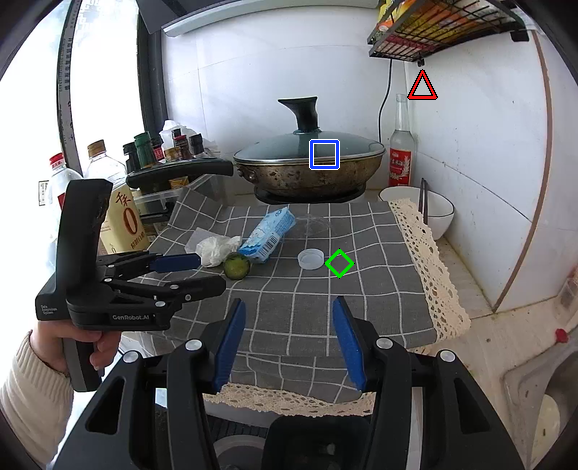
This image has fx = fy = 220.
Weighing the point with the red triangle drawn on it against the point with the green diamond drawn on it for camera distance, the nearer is the point with the green diamond drawn on it.
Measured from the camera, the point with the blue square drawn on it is 310 millimeters away.
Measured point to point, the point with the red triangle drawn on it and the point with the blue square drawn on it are 350 millimeters apart.
